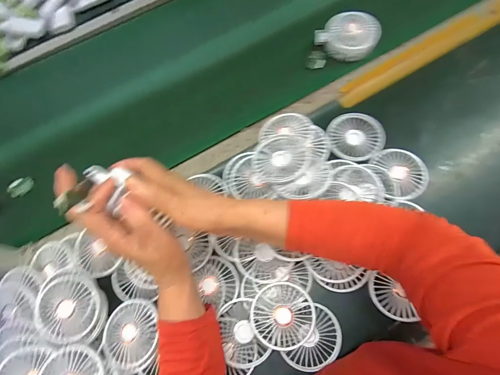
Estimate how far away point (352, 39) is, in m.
0.535
